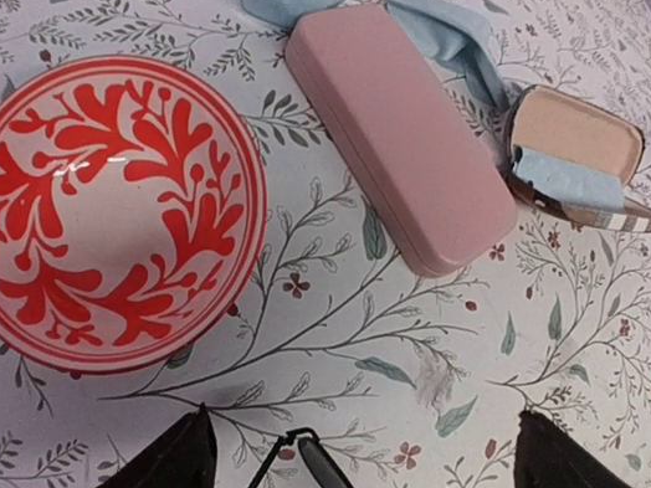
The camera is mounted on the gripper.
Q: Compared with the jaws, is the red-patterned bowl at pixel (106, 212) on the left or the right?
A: My answer: left.
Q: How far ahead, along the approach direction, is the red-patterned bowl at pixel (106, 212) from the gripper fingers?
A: Approximately 82 millimetres.
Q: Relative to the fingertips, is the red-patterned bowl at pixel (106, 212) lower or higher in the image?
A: The red-patterned bowl at pixel (106, 212) is higher in the image.
